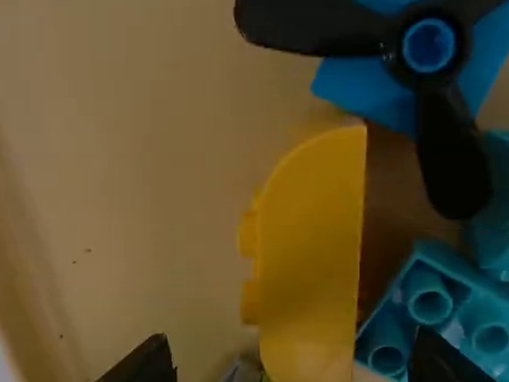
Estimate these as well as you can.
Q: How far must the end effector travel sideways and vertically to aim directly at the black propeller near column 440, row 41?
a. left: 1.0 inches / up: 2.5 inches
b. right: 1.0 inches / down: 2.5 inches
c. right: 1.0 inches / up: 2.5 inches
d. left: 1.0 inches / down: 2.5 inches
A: c
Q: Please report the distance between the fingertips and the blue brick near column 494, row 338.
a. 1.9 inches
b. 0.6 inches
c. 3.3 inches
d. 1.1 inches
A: a
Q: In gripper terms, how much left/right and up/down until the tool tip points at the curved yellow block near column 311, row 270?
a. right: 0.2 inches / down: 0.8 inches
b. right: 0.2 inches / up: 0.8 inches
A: b
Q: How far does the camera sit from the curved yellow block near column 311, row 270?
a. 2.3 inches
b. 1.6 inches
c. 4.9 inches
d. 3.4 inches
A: d
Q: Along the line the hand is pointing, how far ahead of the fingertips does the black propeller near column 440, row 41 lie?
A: 0.4 inches.
